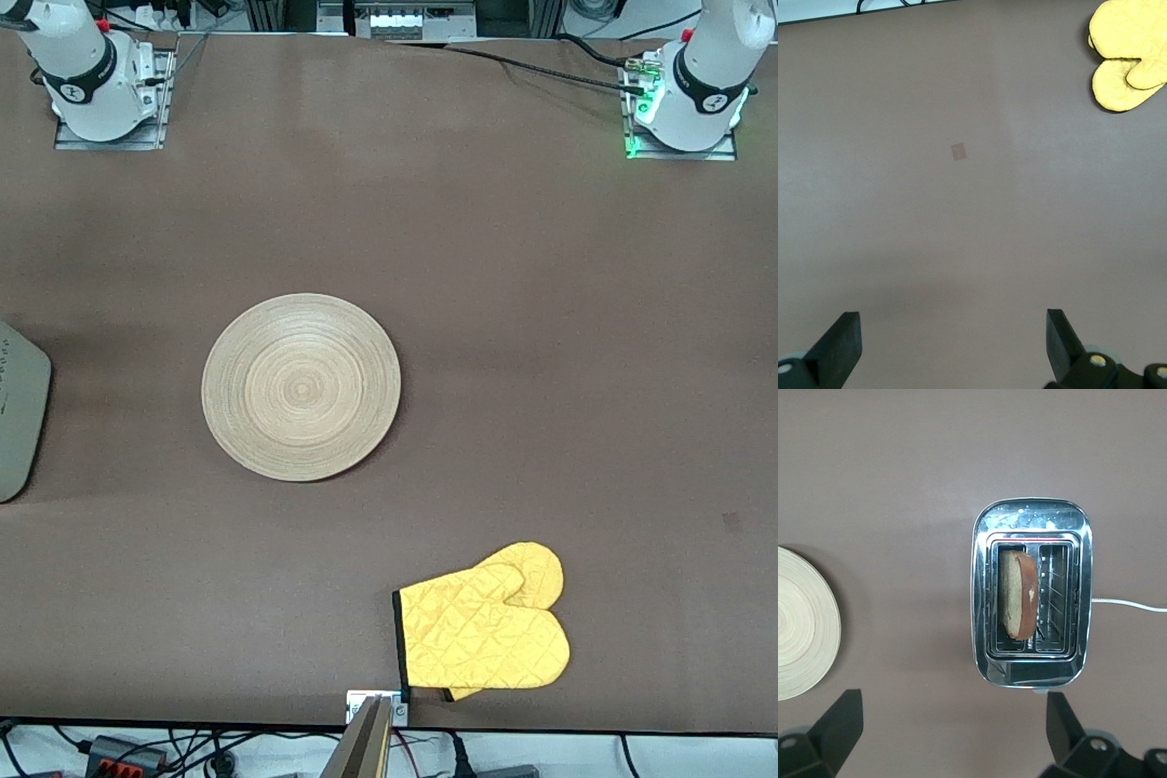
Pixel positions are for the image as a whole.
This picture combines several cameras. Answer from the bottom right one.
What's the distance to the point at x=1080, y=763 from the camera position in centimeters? 9cm
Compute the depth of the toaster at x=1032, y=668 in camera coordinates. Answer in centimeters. 41cm
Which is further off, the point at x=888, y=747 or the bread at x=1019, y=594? The point at x=888, y=747
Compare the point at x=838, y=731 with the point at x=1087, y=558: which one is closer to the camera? The point at x=838, y=731
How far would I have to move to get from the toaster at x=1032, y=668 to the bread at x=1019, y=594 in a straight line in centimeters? 11cm
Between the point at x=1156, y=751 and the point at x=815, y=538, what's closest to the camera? The point at x=1156, y=751
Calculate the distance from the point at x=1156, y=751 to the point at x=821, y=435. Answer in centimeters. 66cm
